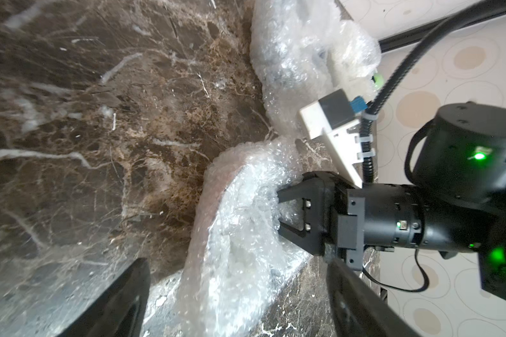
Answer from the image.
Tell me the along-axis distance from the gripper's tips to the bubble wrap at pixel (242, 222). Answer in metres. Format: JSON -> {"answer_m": 0.065}
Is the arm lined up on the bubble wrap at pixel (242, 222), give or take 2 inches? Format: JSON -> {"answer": true}
